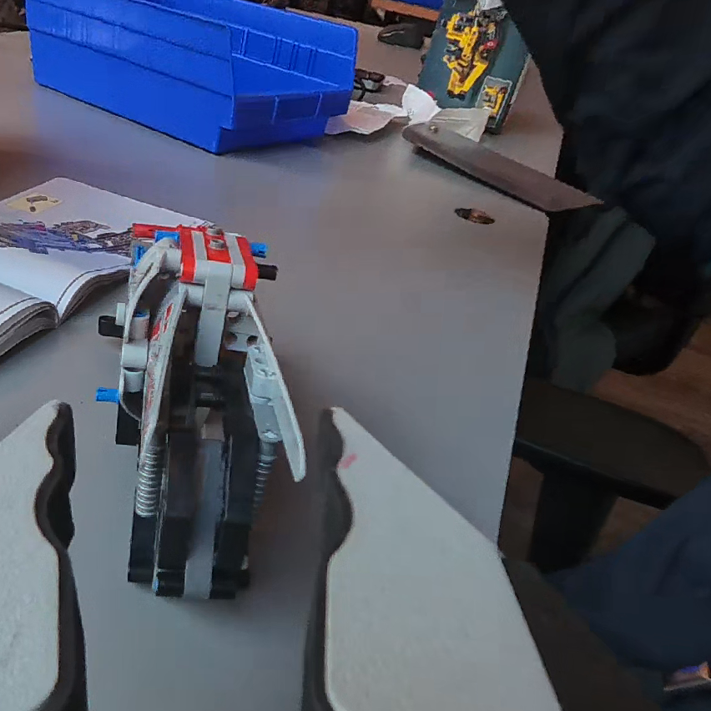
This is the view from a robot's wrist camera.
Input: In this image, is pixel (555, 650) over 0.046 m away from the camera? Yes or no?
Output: yes
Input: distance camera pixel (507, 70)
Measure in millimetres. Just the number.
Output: 984
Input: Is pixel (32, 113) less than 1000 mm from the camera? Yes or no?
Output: yes
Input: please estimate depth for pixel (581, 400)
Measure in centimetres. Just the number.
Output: 57.9
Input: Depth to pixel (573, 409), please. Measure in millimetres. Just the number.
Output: 566
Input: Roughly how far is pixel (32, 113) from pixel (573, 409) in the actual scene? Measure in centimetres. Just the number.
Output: 55.2
